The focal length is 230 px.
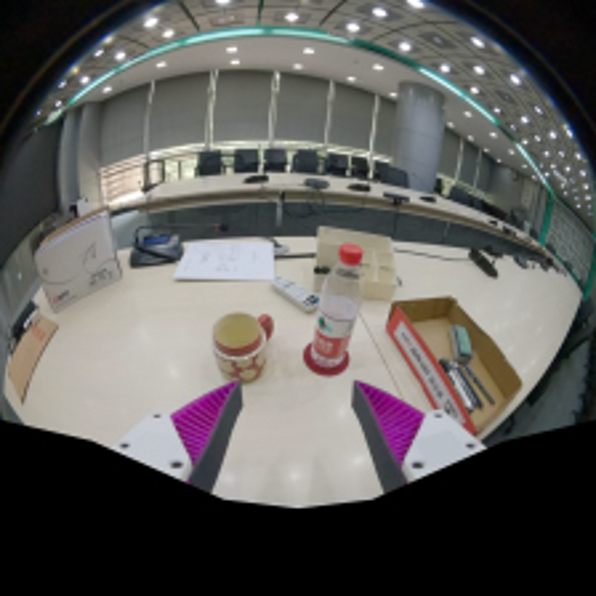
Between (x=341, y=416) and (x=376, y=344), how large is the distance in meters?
0.192

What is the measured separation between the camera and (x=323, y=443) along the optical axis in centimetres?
30.2

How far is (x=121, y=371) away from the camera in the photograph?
0.343m

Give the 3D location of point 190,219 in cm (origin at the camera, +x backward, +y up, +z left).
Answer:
(-202.6, 76.1, 107.7)

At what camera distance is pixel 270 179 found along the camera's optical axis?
75.35 inches

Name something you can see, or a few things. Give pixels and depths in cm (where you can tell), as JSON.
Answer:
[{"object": "small cup", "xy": [243, 344], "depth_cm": 33.1}, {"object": "smaller box", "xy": [376, 270], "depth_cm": 59.6}, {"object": "open cardboard box", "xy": [448, 363], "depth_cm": 41.5}, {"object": "pale table", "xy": [134, 347], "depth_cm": 39.6}, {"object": "sign", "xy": [78, 259]}, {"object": "clear plastic bottle", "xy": [336, 309]}]

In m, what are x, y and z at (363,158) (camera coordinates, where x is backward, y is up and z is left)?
(-4.582, 3.229, -1.486)

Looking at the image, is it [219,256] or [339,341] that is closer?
[339,341]

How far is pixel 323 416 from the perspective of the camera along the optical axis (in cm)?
34.1

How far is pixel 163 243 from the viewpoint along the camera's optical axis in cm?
68.5

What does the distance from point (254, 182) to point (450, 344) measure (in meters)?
1.844

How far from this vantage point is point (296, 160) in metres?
4.134

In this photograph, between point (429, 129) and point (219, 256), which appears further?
point (429, 129)

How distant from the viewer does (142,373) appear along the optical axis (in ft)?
1.157

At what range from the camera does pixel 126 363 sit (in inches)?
14.21

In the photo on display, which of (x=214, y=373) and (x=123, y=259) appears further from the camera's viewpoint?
(x=123, y=259)

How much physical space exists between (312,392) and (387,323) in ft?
0.806

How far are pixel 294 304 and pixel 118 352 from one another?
0.433 metres
